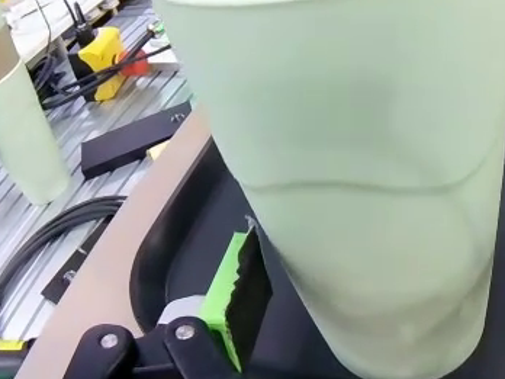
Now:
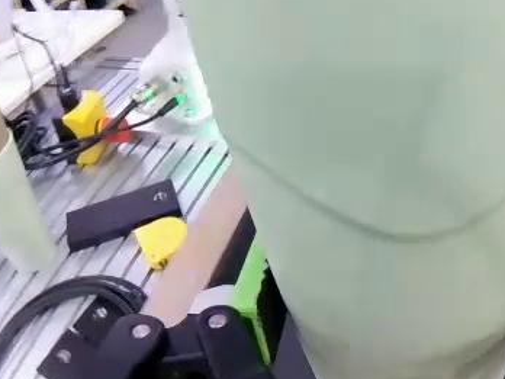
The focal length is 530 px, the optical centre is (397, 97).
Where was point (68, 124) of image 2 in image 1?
[84, 58]
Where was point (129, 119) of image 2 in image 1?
[146, 49]
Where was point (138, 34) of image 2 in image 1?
hidden
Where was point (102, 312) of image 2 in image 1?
hidden
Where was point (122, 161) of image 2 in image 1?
[140, 94]
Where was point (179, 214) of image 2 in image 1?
hidden
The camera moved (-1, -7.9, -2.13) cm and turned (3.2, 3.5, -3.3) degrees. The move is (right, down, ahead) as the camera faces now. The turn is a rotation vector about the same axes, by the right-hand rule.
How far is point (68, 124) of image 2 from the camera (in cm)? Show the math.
Match in image 1: (84, 58)
Lens distortion: too large to triangulate
Depth by eye ~ 62.3 cm
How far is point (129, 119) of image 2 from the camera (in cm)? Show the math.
Match in image 1: (146, 49)
Lens distortion: too large to triangulate
Depth by eye ~ 68.7 cm
